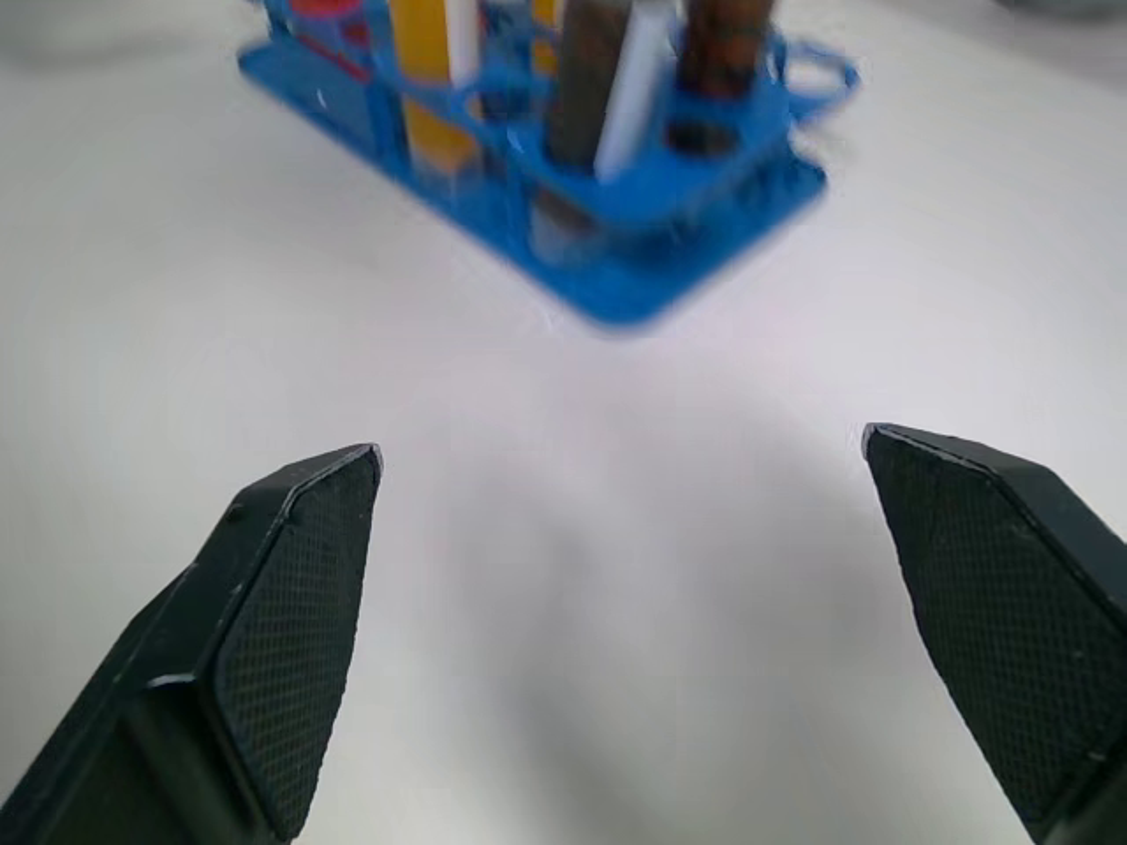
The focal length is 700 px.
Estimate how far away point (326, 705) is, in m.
0.078
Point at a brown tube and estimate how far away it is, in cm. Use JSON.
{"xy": [726, 36], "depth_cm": 21.0}
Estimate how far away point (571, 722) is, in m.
0.145
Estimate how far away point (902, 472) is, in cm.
9.1
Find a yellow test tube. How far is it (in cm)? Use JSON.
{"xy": [435, 30], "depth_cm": 21.0}
